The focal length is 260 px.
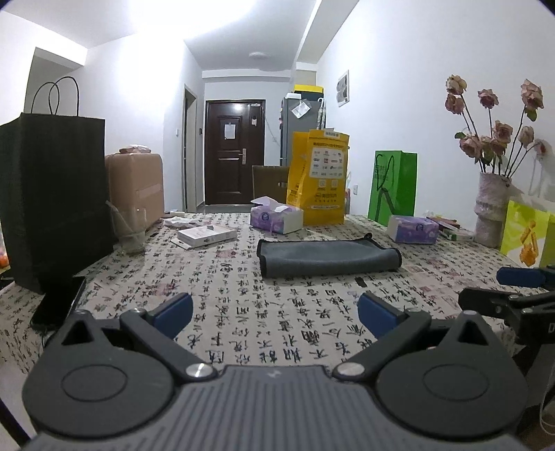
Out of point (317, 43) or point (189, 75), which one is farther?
point (189, 75)

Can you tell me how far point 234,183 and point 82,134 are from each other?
4672mm

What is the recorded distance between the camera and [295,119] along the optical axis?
322.0cm

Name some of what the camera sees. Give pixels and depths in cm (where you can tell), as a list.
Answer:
- tall black paper bag [55, 194]: 34.7 cm
- dark phone [57, 308]
- clear glass [129, 228]
- green bag [393, 187]: 82.1 cm
- pale vase [490, 208]: 61.7 cm
- flat white box [206, 235]: 63.2 cm

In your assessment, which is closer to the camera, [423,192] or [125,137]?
[423,192]

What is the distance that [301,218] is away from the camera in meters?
0.791

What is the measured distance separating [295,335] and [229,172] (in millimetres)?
4896

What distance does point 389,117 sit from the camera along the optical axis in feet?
5.043

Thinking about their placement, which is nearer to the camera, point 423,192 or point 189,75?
point 423,192

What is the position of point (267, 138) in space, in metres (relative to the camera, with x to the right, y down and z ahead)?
(-0.179, -1.809, 4.791)

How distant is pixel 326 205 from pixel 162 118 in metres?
2.683

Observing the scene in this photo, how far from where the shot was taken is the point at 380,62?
1.523 meters

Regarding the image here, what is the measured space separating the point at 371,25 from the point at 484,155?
1.705 meters

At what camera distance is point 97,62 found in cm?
228.7

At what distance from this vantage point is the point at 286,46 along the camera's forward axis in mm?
3206

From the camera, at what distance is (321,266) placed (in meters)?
0.478

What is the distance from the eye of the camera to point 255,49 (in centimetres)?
334.9

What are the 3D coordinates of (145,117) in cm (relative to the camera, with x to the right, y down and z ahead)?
(-157.2, -137.6, 261.6)
